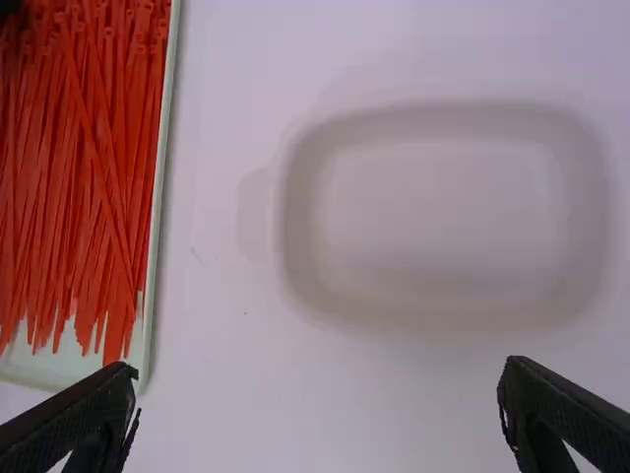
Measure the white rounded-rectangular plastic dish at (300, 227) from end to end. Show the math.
True span ≈ 18.8 cm
Edge pixels: (281, 216), (609, 216)
Span in the image = 609 − 281 = 328 px
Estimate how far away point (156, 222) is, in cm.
30.6
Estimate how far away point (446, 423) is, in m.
0.248
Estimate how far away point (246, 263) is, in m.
0.291
